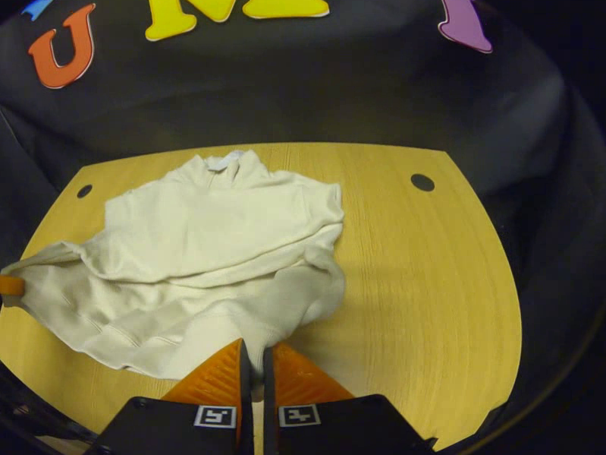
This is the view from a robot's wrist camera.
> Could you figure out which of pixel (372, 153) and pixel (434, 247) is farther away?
Pixel (372, 153)
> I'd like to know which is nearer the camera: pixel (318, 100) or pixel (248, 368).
Pixel (248, 368)
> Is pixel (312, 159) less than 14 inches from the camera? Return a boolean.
False
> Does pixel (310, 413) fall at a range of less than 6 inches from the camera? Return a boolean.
True
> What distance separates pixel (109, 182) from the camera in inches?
Approx. 18.8 inches
